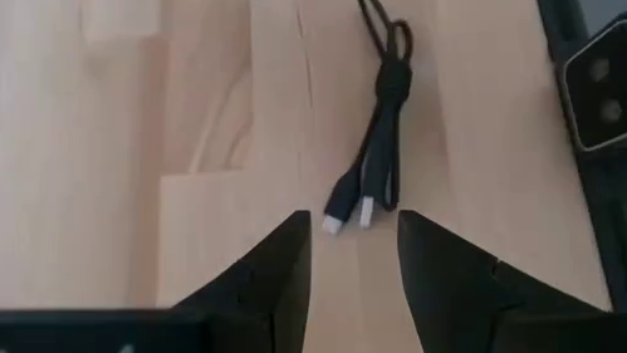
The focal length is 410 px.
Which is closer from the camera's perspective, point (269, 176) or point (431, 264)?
point (431, 264)

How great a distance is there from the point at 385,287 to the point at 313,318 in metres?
0.034

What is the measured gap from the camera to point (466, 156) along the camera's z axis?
0.188 m

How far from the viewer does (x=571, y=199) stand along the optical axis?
181 mm

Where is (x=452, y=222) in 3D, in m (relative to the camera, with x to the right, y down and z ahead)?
(0.063, 0.021, 0.182)

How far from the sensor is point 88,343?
36mm

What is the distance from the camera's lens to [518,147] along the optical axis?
18.8 cm

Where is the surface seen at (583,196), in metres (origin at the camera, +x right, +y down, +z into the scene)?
(0.122, 0.009, 0.180)

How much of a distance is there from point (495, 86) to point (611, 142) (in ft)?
0.187

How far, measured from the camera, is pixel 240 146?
0.198 metres

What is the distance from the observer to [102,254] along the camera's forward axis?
191 millimetres

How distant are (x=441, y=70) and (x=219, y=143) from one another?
4.54 inches

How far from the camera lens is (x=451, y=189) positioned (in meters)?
0.185

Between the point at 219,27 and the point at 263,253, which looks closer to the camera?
the point at 263,253

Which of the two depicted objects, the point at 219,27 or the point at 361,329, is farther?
the point at 219,27

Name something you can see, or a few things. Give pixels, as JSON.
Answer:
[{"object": "short black USB cable", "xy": [378, 119]}]

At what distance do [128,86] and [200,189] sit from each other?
0.069 m

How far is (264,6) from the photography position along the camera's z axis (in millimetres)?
215
